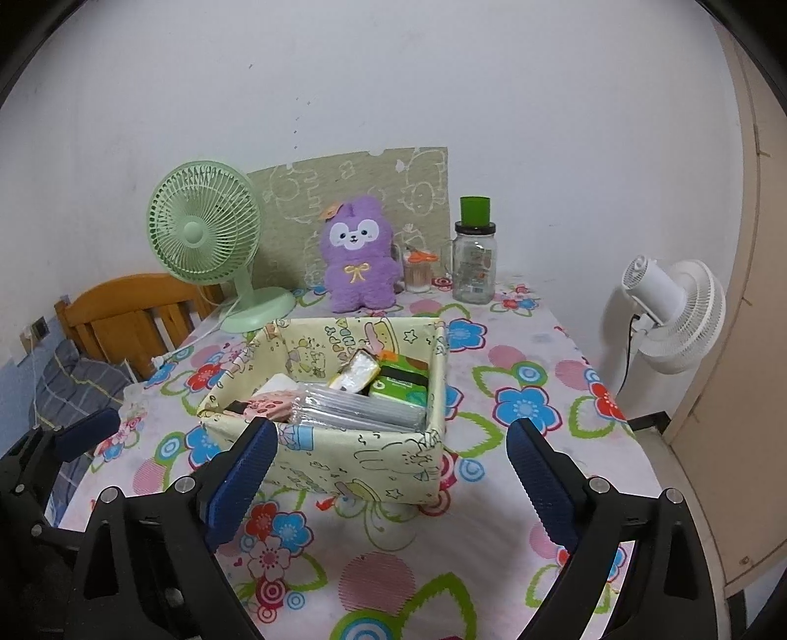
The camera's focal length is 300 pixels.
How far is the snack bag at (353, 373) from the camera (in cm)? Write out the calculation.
Real span ≈ 2.5 cm
Opposite edges: (344, 366), (368, 386)
Apparent span = √((368 − 344)² + (386 − 366)²) = 31 px
Depth = focal length × real span / apparent span = 300 × 2.5 / 31 = 24.2 cm
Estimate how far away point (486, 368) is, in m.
0.372
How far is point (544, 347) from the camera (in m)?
0.395
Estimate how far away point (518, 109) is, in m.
0.438
